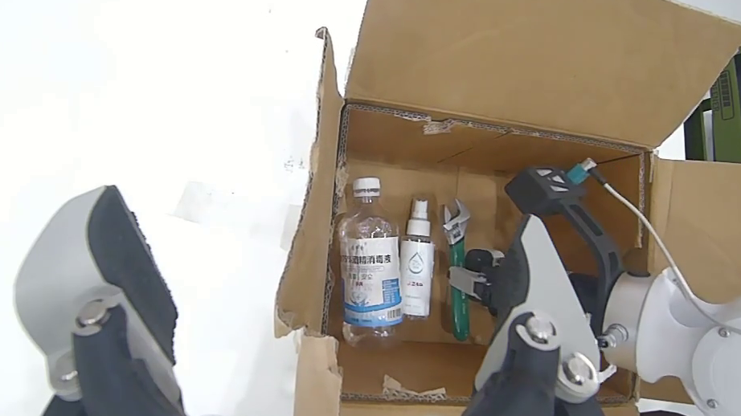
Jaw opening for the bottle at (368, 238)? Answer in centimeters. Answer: 6.0
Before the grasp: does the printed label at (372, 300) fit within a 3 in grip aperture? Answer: Yes.
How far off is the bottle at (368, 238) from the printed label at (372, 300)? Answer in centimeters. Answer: 6.3
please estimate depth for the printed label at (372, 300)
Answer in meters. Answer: 0.390
